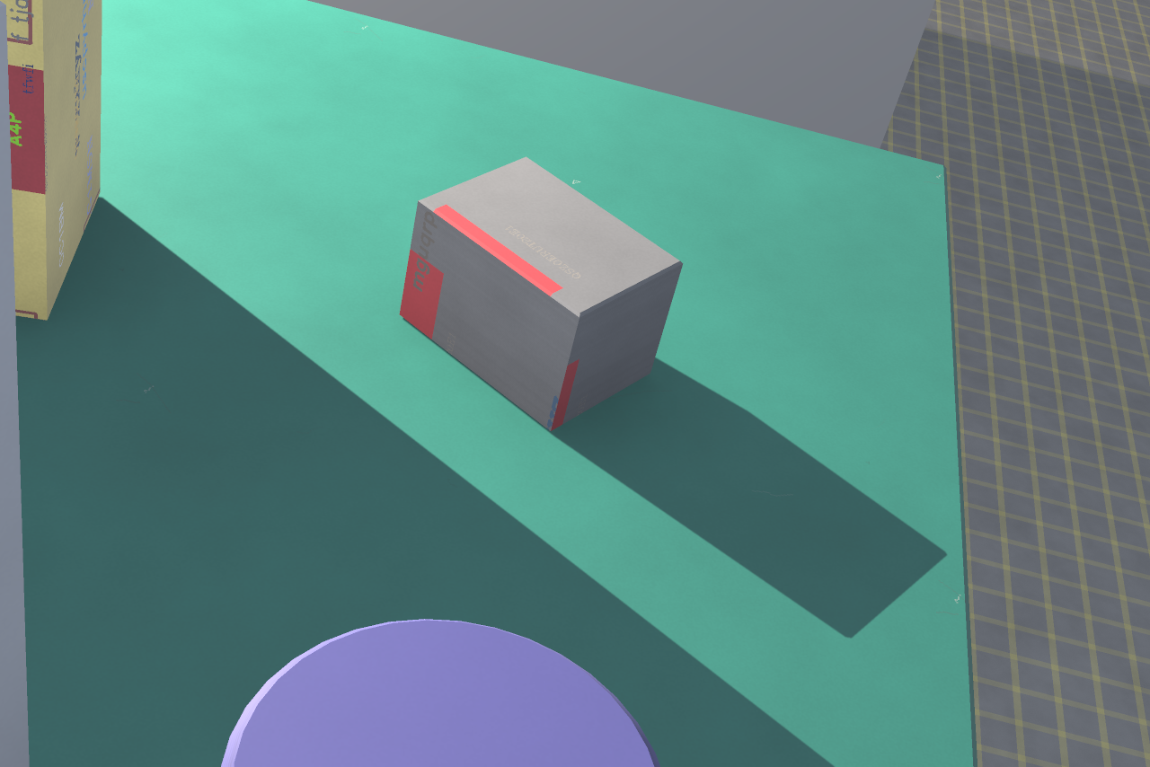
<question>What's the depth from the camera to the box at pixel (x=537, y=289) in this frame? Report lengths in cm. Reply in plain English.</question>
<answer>Depth: 44.3 centimetres.</answer>
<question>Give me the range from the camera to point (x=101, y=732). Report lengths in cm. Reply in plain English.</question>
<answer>Roughly 35.6 centimetres from the viewpoint.</answer>
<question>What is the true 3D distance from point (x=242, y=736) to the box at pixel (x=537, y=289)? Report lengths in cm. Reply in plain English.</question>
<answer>Roughly 21.4 centimetres.</answer>
